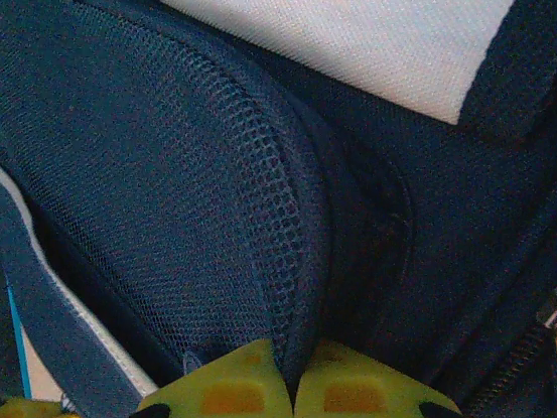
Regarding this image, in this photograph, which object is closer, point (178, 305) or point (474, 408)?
point (474, 408)

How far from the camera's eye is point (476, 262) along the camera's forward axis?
8.5cm

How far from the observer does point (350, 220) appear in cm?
7.9

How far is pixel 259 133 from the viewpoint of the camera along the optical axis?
0.262 feet

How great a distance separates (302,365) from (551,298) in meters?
0.05

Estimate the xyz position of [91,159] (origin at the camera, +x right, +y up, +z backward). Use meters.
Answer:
(-0.063, 0.017, -0.134)

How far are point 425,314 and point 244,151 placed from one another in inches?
2.18

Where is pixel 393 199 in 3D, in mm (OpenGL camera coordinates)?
(26, 2, -89)

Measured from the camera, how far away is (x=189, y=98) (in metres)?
0.10

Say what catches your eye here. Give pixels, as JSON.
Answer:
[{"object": "mesh pocket", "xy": [146, 198]}]

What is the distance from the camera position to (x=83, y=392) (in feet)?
0.52

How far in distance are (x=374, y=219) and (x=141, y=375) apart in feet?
0.30

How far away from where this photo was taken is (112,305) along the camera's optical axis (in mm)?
138

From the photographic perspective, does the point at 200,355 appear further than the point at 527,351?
Yes

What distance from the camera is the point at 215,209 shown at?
9.5 cm

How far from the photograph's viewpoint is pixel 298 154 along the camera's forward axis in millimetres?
76

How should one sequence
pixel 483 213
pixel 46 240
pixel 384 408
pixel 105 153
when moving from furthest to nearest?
pixel 46 240 → pixel 105 153 → pixel 483 213 → pixel 384 408

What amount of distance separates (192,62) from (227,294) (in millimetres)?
56
